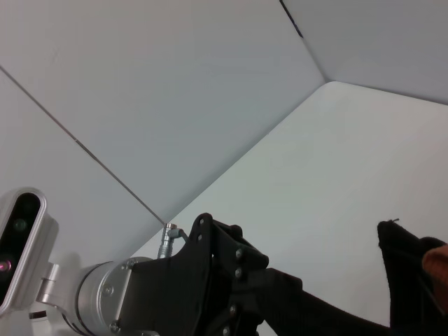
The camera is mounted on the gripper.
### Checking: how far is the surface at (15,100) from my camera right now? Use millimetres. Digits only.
613

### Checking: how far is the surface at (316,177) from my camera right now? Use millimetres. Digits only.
597

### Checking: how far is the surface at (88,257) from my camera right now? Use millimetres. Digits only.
735

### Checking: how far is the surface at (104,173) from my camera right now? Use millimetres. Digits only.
699

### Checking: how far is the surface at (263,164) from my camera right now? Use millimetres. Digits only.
702

